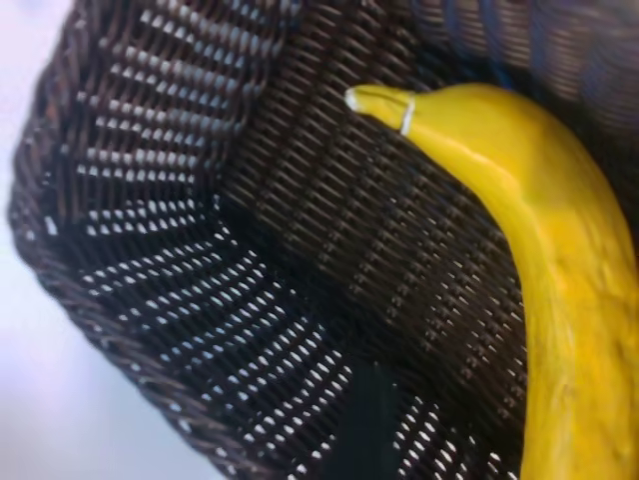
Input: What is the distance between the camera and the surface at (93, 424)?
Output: The depth is 0.350 m.
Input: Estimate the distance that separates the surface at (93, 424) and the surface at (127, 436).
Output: roughly 0.030 m
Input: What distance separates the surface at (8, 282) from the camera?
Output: Approximately 0.381 m.
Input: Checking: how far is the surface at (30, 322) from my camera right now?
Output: I'd say 0.372 m.
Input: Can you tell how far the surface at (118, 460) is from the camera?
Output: 0.341 m.
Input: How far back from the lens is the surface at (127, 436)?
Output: The depth is 0.338 m.
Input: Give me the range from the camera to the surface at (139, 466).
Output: The camera is 0.334 m from the surface at (139, 466).
